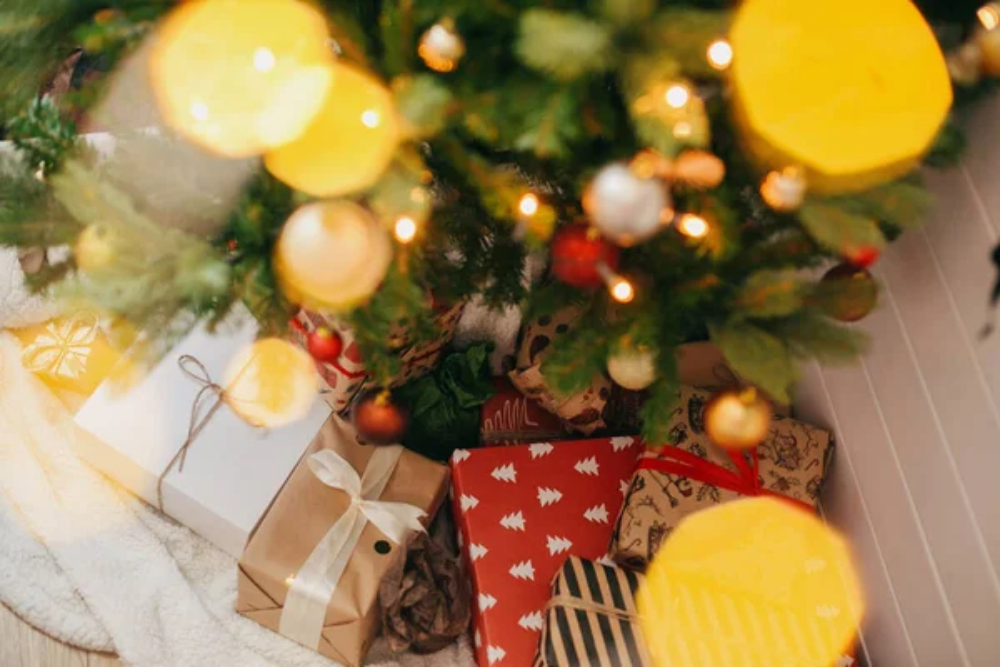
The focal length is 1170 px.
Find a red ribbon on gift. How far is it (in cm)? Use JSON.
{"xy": [717, 472], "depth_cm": 128.6}
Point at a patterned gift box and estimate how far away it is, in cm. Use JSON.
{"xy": [714, 476], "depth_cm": 128.5}
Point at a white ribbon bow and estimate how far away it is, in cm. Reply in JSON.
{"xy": [344, 537], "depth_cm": 128.9}
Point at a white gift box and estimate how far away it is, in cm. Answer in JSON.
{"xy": [214, 456], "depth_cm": 133.3}
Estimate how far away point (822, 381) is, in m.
1.322
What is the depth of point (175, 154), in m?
1.000
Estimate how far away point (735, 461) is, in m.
1.280
